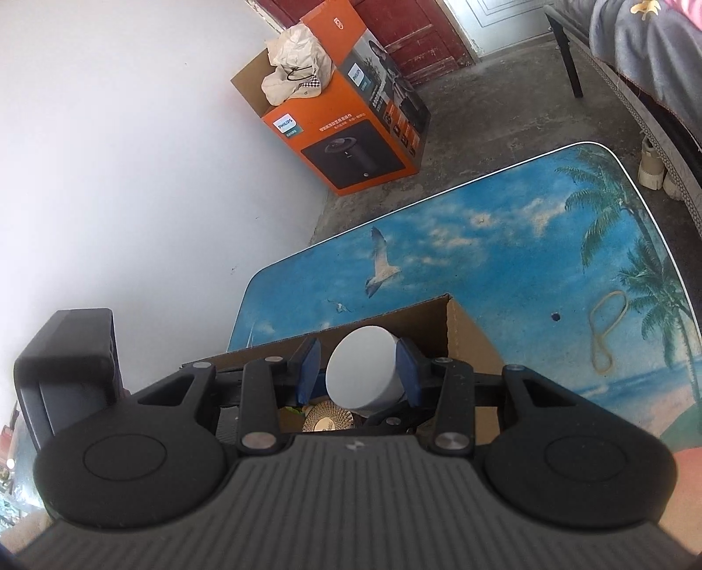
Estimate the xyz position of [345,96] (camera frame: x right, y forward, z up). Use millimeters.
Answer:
(-34, 1020, 597)

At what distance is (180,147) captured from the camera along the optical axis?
3.290 ft

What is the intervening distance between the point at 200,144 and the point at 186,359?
77.0cm

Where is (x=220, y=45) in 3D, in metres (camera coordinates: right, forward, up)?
(-0.634, 1.183, 1.053)

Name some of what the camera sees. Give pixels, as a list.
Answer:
- gold mesh disc (327, 421)

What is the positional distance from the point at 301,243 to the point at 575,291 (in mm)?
1254

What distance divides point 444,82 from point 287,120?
0.943 m

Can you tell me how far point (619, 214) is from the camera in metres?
0.224

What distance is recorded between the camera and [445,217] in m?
0.363

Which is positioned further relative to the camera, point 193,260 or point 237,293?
point 237,293

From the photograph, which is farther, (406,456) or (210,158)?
(210,158)

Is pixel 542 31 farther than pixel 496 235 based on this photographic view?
Yes

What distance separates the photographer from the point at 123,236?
2.654 feet

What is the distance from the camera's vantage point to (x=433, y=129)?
4.496 ft

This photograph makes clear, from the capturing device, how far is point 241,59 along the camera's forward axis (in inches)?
50.50

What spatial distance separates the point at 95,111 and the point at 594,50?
132.3 centimetres

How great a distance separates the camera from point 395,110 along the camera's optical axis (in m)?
1.190

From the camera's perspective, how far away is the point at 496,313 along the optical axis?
265 millimetres
